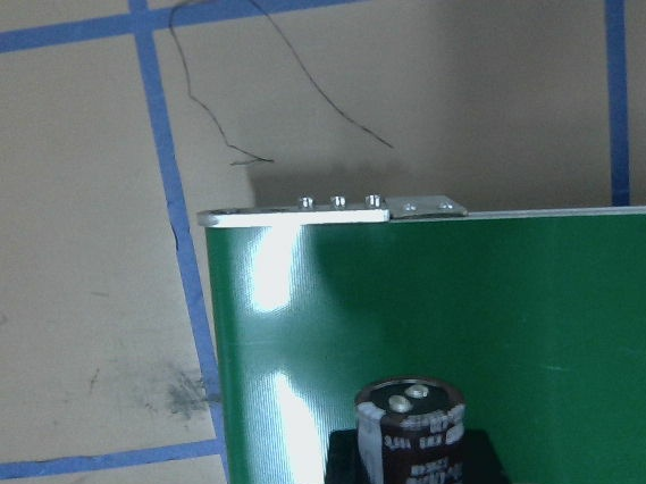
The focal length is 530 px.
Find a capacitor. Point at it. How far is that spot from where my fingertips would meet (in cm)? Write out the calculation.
Where the fingertips would meet: pixel (407, 463), depth ~ 16.0 cm
Capacitor: pixel (410, 426), depth ~ 13.4 cm
Ahead = object depth - fingertip depth = 13.4 - 16.0 = -2.6 cm
Right of the fingertips ~ -0.1 cm
Down from the fingertips ~ -1.9 cm
Total distance = sqrt(ahead**2 + right**2 + down**2) = sqrt((-2.6)**2 + (-0.1)**2 + (-1.9)**2) = 3.2 cm
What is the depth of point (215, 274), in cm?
22.7
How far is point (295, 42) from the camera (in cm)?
27.3
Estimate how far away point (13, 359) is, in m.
0.308
